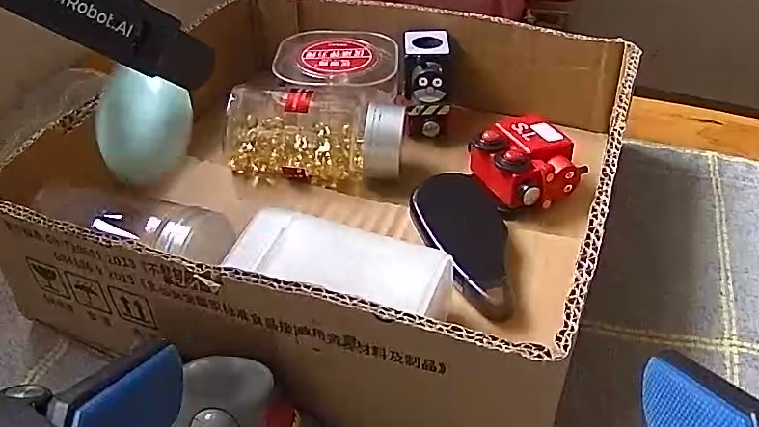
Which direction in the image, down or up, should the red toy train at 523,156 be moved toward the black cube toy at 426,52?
up
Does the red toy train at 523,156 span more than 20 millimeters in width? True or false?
true
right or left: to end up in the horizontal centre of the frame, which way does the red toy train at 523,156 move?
left
